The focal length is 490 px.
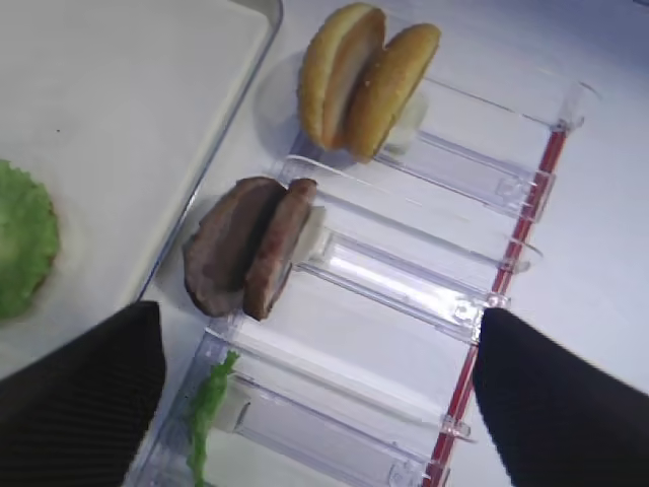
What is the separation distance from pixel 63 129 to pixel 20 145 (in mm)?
33

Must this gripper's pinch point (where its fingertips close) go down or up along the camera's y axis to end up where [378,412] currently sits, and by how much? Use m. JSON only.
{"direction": "down", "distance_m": 0.099}

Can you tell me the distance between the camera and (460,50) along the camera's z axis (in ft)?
1.27

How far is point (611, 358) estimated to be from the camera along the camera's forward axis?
34.0cm

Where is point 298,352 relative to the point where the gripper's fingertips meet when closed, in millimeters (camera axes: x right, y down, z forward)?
(-20, 62, 223)

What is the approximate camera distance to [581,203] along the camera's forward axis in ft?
1.19

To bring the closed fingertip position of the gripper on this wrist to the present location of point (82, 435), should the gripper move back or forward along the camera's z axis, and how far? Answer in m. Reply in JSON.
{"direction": "back", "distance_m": 0.038}

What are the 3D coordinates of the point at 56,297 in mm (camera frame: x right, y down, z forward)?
(-192, 49, 354)

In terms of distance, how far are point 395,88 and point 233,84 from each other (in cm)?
15.7

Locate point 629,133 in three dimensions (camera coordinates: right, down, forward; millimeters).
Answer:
(224, -70, 370)

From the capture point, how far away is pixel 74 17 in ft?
1.30

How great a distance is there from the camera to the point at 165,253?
0.36 metres

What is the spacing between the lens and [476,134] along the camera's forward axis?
1.224 feet

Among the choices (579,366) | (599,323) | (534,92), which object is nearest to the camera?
(579,366)

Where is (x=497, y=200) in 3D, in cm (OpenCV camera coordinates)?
(12.4, -2.0, 36.3)

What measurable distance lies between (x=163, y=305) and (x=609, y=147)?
34.5cm

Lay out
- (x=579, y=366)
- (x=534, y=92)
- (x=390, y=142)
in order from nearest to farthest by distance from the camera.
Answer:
(x=579, y=366)
(x=390, y=142)
(x=534, y=92)

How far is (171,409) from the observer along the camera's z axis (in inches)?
13.39

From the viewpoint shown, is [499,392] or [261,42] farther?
[261,42]

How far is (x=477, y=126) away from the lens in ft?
1.23

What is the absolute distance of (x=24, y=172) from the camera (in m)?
0.37

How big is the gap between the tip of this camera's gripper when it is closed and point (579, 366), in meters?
0.06

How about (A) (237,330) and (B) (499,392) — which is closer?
(B) (499,392)

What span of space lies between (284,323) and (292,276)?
33mm

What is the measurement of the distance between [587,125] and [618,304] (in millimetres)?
133

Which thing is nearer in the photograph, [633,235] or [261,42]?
[633,235]

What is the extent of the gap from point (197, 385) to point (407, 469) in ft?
0.50
